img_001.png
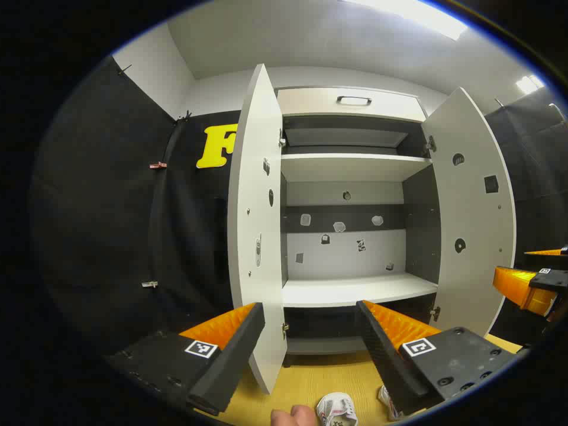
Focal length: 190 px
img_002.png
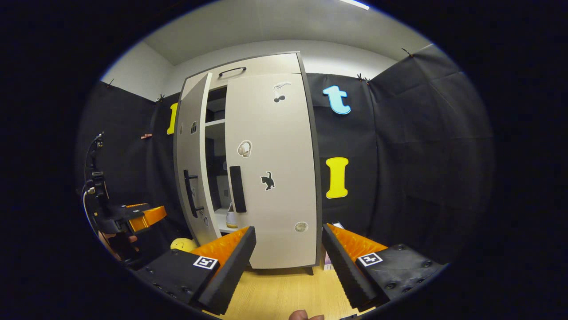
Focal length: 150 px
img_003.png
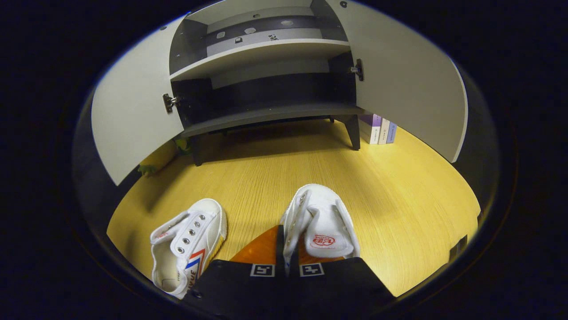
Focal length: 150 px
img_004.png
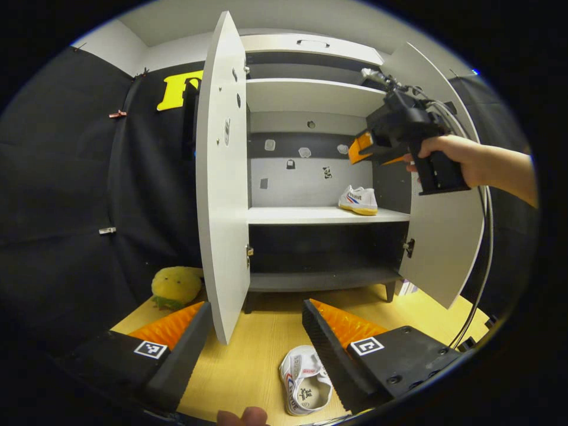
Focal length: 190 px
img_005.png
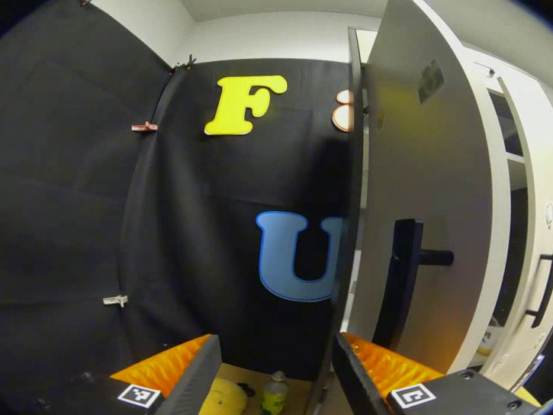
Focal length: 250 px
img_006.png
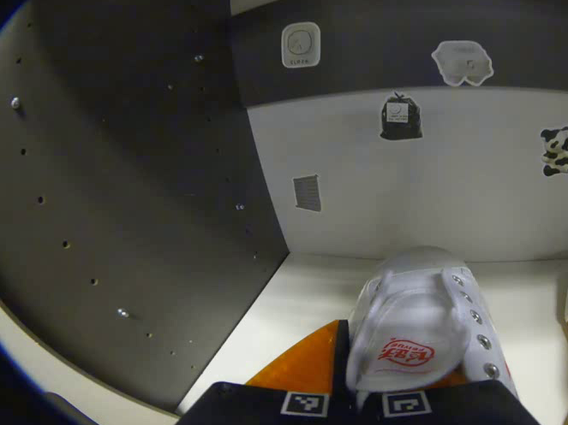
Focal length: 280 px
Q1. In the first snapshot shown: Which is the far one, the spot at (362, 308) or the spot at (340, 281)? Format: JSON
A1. {"estimate": "spot at (340, 281)"}

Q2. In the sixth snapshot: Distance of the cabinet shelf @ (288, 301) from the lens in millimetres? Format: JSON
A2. {"estimate_mm": 296}

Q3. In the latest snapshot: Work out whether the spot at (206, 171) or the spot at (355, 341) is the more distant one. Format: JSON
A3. {"estimate": "spot at (206, 171)"}

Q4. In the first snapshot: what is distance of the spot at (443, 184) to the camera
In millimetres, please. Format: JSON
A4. {"estimate_mm": 386}

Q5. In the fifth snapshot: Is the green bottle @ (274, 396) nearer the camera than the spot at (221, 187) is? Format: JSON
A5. {"estimate": true}

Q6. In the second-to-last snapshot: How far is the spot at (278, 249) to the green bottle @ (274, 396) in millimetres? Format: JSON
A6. {"estimate_mm": 521}

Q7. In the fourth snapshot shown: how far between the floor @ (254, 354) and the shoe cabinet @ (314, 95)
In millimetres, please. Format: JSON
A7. {"estimate_mm": 870}

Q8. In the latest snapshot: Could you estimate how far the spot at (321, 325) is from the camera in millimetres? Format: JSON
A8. {"estimate_mm": 253}

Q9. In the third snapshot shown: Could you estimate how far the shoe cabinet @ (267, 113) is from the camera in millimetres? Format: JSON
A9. {"estimate_mm": 294}

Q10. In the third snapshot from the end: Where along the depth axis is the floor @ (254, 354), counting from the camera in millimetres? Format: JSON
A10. {"estimate_mm": 318}

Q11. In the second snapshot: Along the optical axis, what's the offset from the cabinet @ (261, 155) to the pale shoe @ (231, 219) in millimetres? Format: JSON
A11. {"estimate_mm": 80}

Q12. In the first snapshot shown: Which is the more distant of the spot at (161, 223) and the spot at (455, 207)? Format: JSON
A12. {"estimate": "spot at (161, 223)"}

